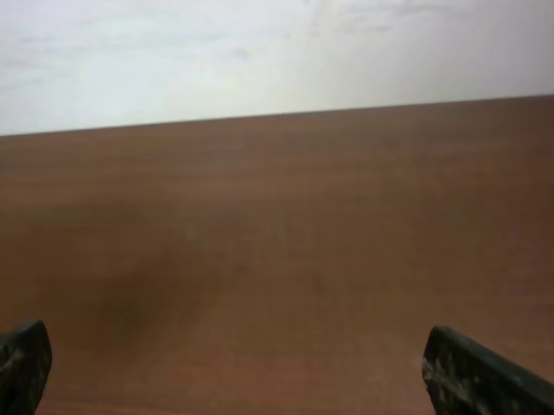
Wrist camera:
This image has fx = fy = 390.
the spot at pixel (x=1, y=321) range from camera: 37.8 cm
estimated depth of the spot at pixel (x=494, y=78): 51.3 cm
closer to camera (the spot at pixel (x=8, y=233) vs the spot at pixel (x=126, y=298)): the spot at pixel (x=126, y=298)
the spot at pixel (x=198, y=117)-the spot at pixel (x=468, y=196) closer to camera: the spot at pixel (x=468, y=196)
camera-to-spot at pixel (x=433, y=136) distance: 50.1 cm
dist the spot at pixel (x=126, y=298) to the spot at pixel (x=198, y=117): 28.4 cm
